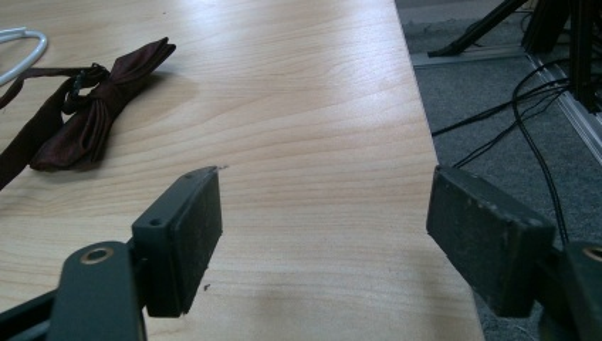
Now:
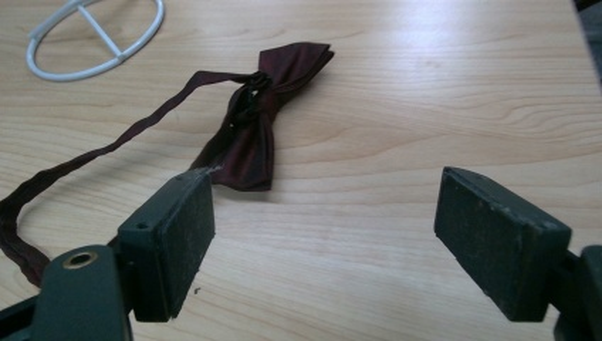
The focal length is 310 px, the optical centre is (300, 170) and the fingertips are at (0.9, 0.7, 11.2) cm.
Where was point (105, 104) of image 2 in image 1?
out of view
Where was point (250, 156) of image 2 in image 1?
[80, 138]
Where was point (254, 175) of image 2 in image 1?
[78, 152]
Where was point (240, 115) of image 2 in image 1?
[66, 101]
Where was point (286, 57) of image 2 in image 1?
[132, 55]
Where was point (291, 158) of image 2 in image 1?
[128, 138]
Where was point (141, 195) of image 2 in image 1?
out of view
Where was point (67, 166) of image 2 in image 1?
out of view
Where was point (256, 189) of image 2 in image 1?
[80, 166]
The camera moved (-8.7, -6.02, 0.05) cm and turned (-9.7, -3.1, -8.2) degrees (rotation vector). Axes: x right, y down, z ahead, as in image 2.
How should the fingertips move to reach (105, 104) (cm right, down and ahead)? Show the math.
In image 1: out of view, so can't triangulate
Depth ~ 24.5 cm
Right of the camera ~ -15.6 cm
Down from the camera ~ -5.3 cm
From the fingertips = (right, down, depth) - fingertips = (-15.6, -5.3, 24.5) - (0.9, 0.7, 11.2) = (-16.5, -6.0, 13.3) cm
Between the fingers? no
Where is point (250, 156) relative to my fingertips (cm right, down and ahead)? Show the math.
In image 1: (80, 138)
Lens distortion: small
With the camera's turn undone = (80, 138) rotated by (9.7, 3.1, 8.2) degrees = (107, 55)
Disparity in x = 107 - 250 = -143 px
Pixels from centre = 107 - 300 = -193 px
Depth = (focal length * move right - pixels from centre * move ahead) / disparity = (310 * (-8.7) - (-193) * 0.05) / (-143) = (-2697 - (-9.65)) / (-143) = -2687.35 / (-143) = 18.8 cm
Right of the camera = (x - centre x) * depth / focal length = (250 - 300) * 18.8 / 310 = -3.0 cm
Down from the camera = (y - centre y) * depth / focal length = (156 - 170) * 18.8 / 310 = -0.8 cm
From the fingertips = (right, down, depth) - fingertips = (-3.0, -0.8, 18.8) - (0.9, 0.7, 11.2) = (-3.9, -1.5, 7.6) cm
Between the fingers? no
